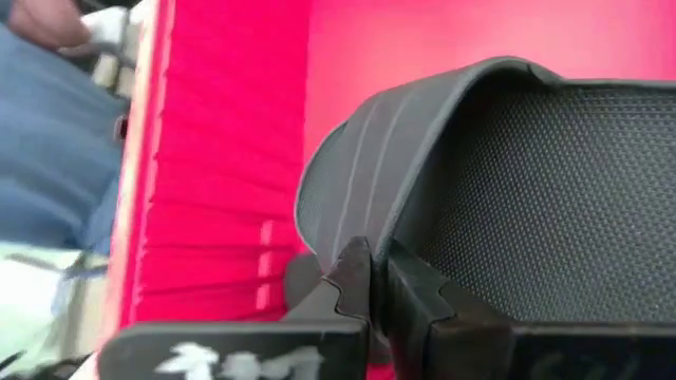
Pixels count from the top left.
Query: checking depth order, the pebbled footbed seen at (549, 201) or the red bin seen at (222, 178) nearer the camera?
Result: The pebbled footbed
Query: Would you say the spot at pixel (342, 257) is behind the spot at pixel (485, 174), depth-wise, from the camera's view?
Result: No
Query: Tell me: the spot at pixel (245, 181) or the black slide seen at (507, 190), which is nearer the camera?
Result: The black slide seen at (507, 190)
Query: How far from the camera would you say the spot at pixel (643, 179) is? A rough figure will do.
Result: About 12 cm
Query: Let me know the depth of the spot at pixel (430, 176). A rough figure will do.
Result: About 15 cm
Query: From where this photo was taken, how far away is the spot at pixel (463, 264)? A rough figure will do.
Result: About 14 cm
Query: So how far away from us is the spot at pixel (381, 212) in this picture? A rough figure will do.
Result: About 10 cm
